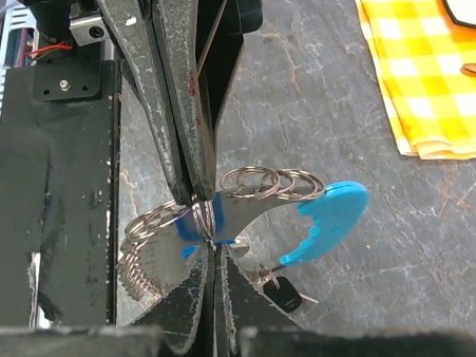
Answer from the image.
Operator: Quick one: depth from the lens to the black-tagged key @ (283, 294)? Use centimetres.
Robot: About 33.4 cm
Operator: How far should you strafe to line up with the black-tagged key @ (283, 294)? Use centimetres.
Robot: Right: 5.2 cm
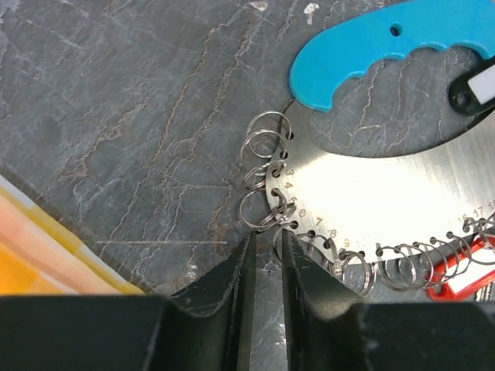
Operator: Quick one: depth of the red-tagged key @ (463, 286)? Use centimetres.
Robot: About 17.0 cm
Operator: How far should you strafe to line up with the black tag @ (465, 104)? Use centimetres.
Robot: Right: 10.2 cm
